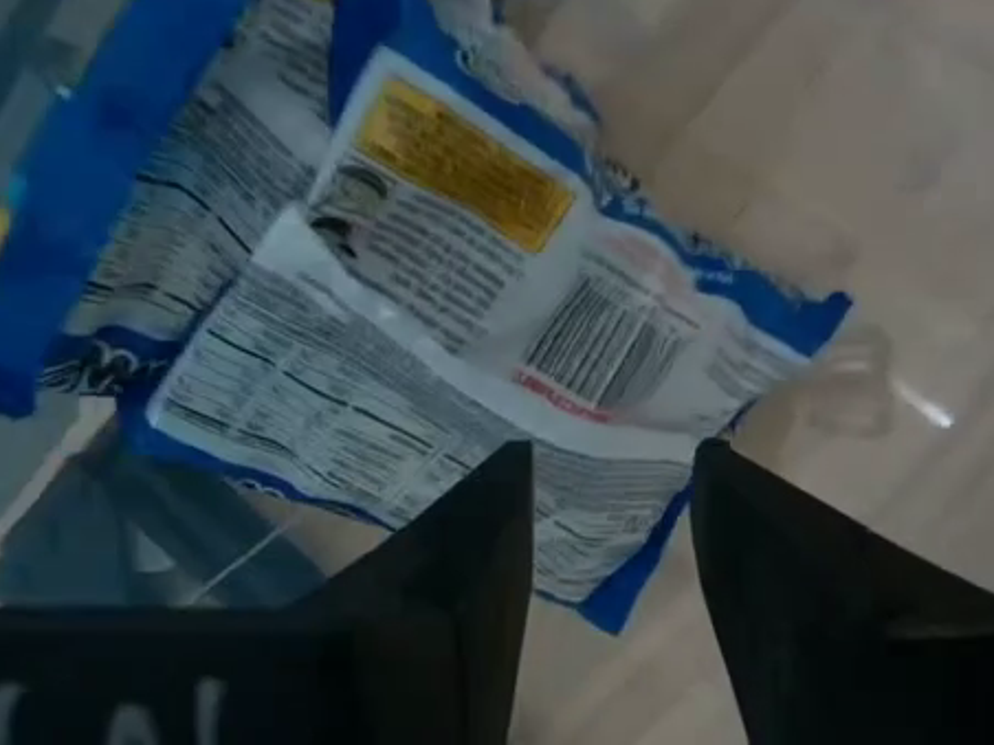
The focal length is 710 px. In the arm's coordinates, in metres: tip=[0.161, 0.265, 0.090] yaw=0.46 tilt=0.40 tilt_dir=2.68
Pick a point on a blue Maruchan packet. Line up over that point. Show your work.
Blue Maruchan packet: at (447, 328)
Where the gripper would land: (681, 409)
Gap right in the picture: about -0.033 m
Gap up in the picture: about 0.024 m
Picture right, in the arm's axes = (cos(yaw), sin(yaw)) = (cos(0.46), sin(0.46)) = (0.896, 0.444)
Picture up, in the arm's axes = (-sin(yaw), cos(yaw)) = (-0.444, 0.896)
Move = gap right * picture right + gap up * picture up = -0.033 * (0.896, 0.444) + 0.024 * (-0.444, 0.896) = (-0.040, 0.007) m
New position = tip + move = (0.161, 0.265) + (-0.040, 0.007) = (0.121, 0.272) m
Length of the move = sqrt((-0.040)^2 + 0.007^2) = 0.041 m
Lined up to begin with (within 0.02 m)? 0.041 >= 0.02, so no
